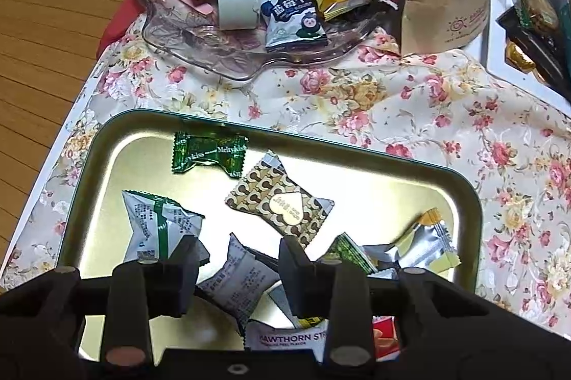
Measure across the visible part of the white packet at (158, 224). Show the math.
Actual size ~ 5.2 cm
Opposite edges: (131, 225), (201, 223)
Apparent size = sqrt((201 - 131)**2 + (225 - 223)**2) = 70 px
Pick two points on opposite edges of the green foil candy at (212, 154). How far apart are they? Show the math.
Actual size ~ 5.6 cm
Opposite edges: (173, 151), (243, 158)
Apparent size = sqrt((243 - 173)**2 + (158 - 151)**2) = 70 px
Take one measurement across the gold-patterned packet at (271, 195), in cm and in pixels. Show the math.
Actual size ~ 6.9 cm
Opposite edges: (244, 174), (318, 230)
Apparent size = sqrt((318 - 244)**2 + (230 - 174)**2) = 93 px
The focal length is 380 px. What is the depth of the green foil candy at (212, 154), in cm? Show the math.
Distance from the camera = focal length * actual size / apparent size = 380 * 5.6 / 70 = 30.4 cm
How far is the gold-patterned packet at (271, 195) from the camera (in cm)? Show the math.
Distance from the camera = focal length * actual size / apparent size = 380 * 6.9 / 93 = 28.2 cm
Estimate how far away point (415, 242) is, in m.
0.26
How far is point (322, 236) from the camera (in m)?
0.28
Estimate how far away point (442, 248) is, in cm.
25.6
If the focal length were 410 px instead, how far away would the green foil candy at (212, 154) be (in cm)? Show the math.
Distance from the camera = focal length * actual size / apparent size = 410 * 5.6 / 70 = 32.8 cm
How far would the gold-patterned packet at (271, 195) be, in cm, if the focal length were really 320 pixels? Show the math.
Distance from the camera = focal length * actual size / apparent size = 320 * 6.9 / 93 = 23.7 cm
